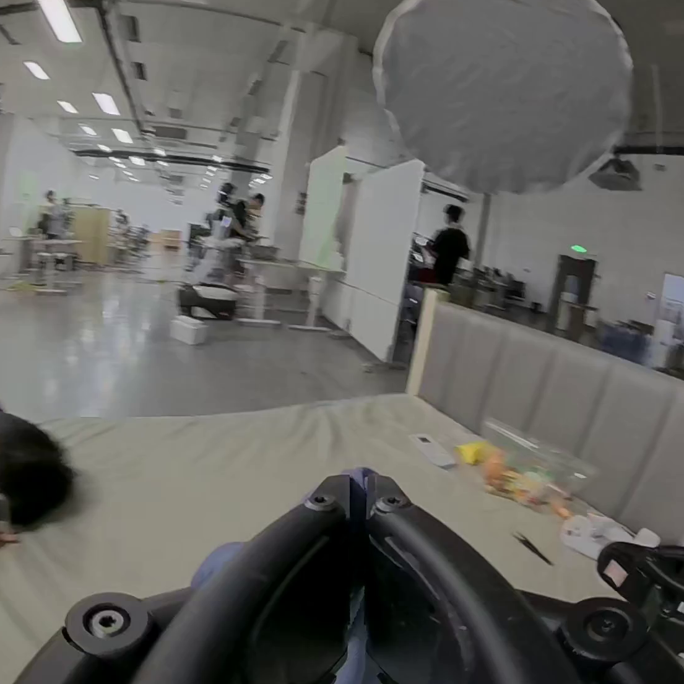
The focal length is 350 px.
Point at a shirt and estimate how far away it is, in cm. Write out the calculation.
Location: (452, 246)
Opposite edges: (447, 227), (453, 274)
Size in pixels = √((453 - 447)² + (274 - 227)²) = 47 px
Physical size ≈ 57.4 cm
Depth = focal length · physical size / size in pixels = 350 · 57.4 / 47 = 427.4 cm
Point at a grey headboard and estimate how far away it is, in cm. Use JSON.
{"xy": [575, 394], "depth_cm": 73.2}
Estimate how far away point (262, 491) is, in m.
0.64
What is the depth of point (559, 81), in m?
0.79
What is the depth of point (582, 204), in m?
6.17
